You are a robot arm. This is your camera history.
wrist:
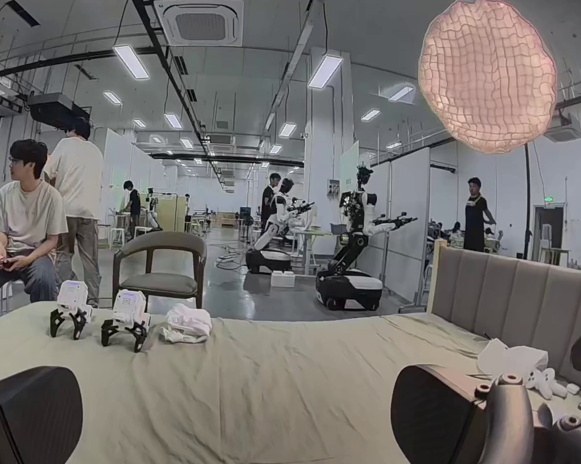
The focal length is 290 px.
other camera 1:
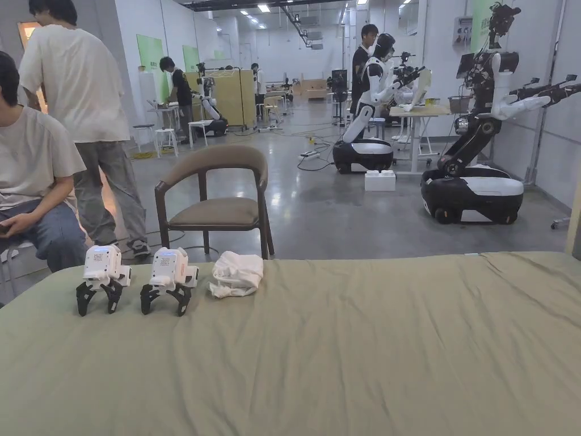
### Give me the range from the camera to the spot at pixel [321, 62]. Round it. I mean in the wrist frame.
~4.0 meters

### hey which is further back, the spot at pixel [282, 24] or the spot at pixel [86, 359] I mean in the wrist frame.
The spot at pixel [282, 24]

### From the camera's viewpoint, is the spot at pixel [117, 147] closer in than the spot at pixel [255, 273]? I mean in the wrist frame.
No

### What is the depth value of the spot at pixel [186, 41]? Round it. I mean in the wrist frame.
~3.1 meters

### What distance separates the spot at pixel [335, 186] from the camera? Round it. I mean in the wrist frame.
~6.2 meters

